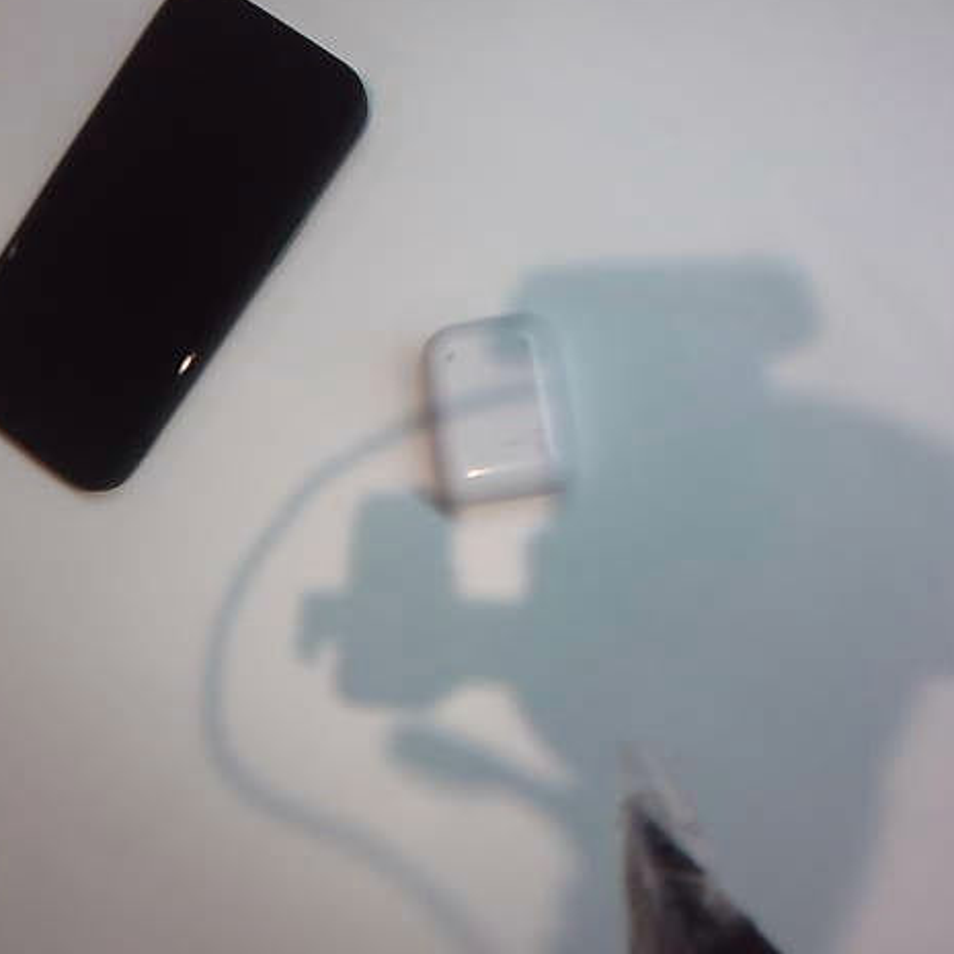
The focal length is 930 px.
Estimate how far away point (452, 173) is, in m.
0.303
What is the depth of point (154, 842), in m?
0.308
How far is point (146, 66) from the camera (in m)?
0.316
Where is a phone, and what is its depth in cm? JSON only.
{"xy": [230, 117], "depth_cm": 30.9}
